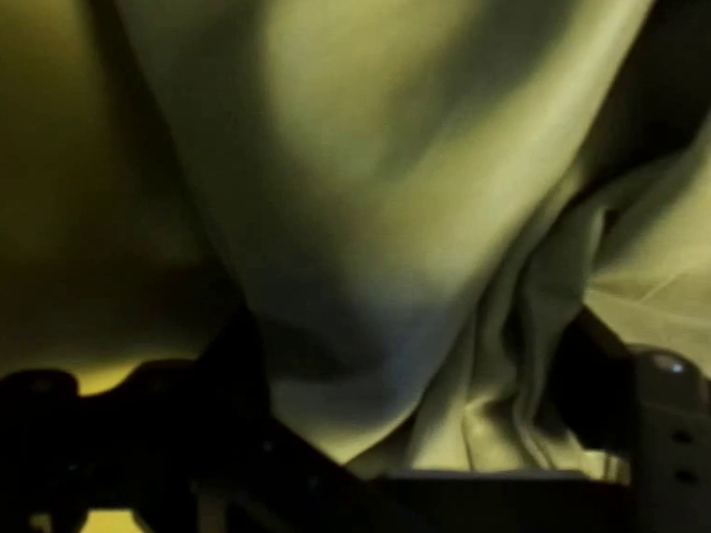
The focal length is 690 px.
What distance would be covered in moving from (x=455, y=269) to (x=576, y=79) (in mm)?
39

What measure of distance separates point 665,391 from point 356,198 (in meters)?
0.060

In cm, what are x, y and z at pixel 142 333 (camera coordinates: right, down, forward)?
(-4.6, 1.4, 14.3)

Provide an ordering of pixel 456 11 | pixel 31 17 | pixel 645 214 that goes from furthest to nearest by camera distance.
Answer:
pixel 645 214 > pixel 456 11 > pixel 31 17

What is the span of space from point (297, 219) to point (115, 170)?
0.034 m

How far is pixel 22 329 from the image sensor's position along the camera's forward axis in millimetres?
128

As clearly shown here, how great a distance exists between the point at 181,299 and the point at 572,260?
8.1 centimetres

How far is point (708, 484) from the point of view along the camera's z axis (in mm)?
93

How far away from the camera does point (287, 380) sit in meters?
0.144

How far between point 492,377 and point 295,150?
0.075 meters

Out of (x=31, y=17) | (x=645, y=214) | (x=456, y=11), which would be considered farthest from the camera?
(x=645, y=214)

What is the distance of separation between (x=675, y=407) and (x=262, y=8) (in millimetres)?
88

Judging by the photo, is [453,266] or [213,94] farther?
[453,266]

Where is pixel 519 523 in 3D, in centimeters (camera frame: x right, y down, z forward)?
(2.0, 3.2, 9.2)

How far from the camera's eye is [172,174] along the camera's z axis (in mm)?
126

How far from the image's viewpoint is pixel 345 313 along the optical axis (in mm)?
133

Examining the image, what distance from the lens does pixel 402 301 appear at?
0.133m

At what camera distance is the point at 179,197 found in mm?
130

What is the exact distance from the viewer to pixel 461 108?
0.407ft

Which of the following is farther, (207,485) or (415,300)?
(415,300)

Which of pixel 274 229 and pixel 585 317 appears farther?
pixel 585 317

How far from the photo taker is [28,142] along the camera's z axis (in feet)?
0.359

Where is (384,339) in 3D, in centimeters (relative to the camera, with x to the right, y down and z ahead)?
(0.5, 1.4, 13.7)
